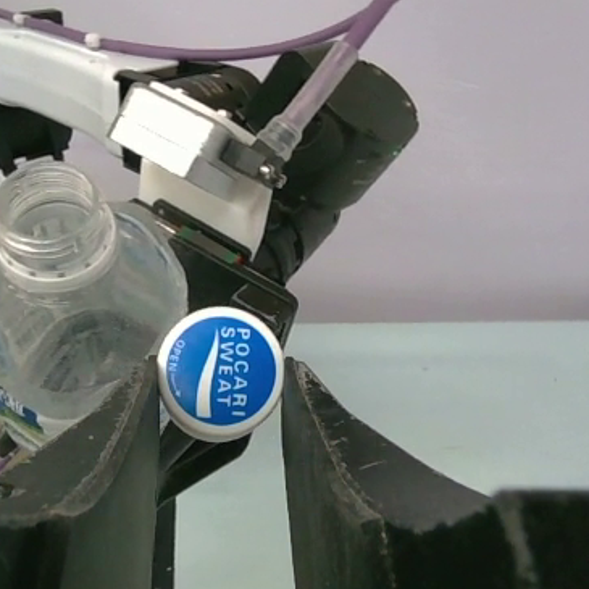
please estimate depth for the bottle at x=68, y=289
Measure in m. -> It's about 0.166 m away.
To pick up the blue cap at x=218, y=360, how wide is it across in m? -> Close to 0.027 m.
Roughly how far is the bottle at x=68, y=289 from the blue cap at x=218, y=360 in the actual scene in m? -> Around 0.051 m.
